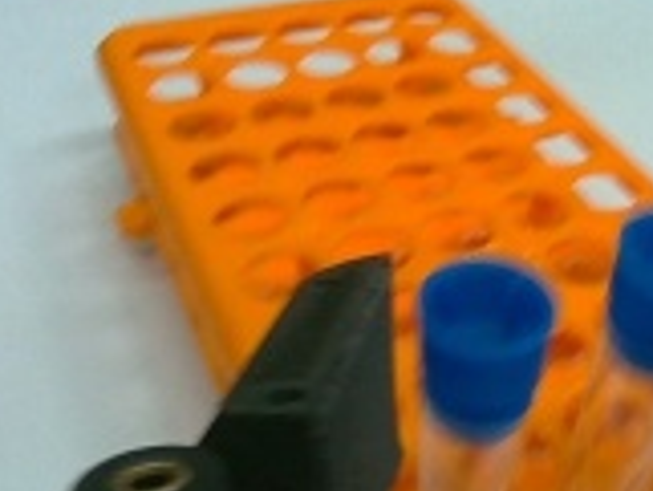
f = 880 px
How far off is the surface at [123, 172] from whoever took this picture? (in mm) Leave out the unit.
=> 326
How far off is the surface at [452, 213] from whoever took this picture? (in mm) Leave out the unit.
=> 227
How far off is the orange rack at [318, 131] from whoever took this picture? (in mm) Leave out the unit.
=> 256
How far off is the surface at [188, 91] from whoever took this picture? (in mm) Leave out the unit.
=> 283
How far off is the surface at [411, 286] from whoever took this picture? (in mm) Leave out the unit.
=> 207
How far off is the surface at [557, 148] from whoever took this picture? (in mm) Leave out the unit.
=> 286
